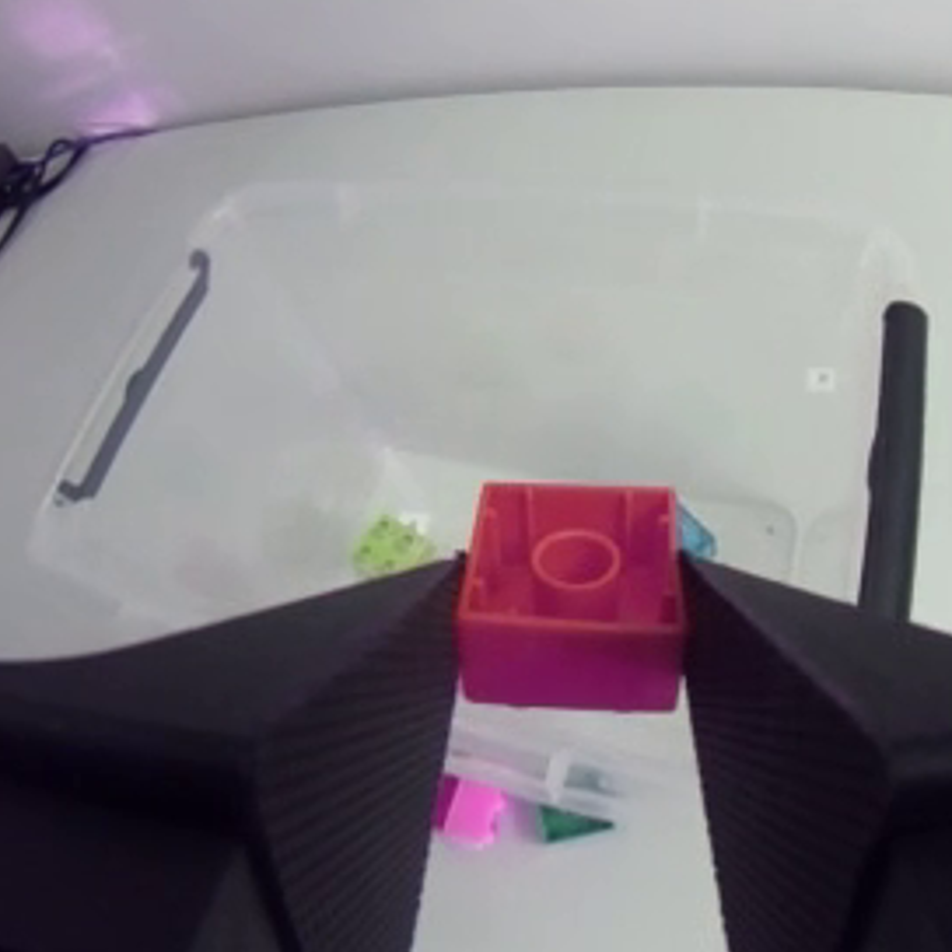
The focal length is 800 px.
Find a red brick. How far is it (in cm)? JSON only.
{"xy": [568, 593], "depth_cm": 10.2}
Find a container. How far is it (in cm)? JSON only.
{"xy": [540, 271], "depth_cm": 30.0}
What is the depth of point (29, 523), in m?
0.464
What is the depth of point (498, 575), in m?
0.107
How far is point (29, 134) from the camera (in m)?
0.766
